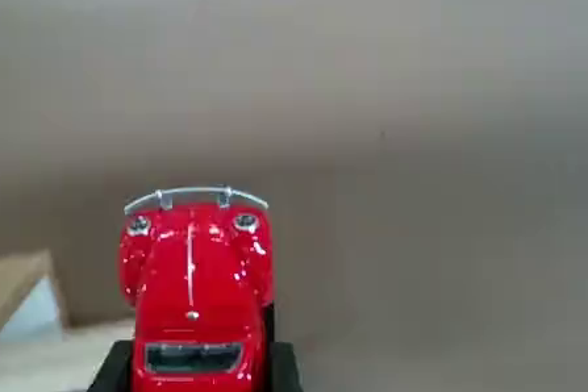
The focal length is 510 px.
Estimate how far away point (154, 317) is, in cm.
13.0
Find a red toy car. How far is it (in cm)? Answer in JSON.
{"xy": [196, 274], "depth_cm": 13.6}
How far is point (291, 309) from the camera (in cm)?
40.6
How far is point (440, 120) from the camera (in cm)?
36.2
